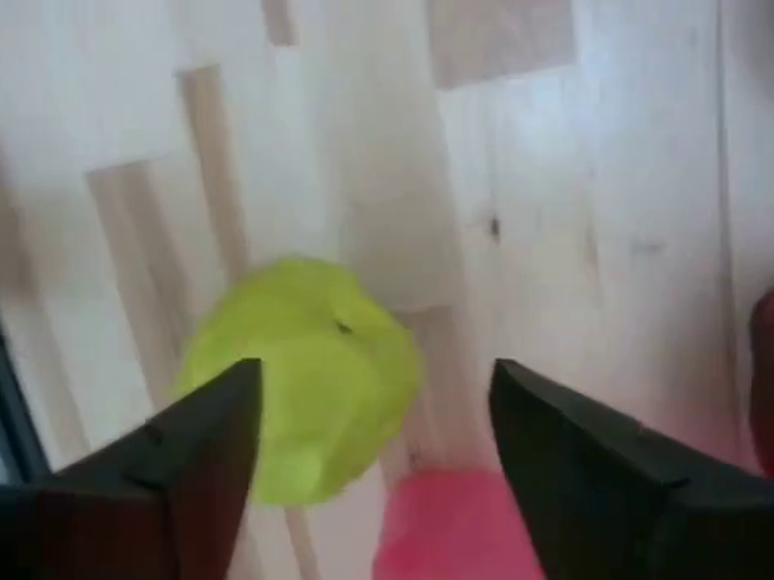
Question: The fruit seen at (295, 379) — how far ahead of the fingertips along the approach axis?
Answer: Still 2.8cm.

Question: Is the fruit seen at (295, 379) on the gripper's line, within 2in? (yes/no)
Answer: Yes

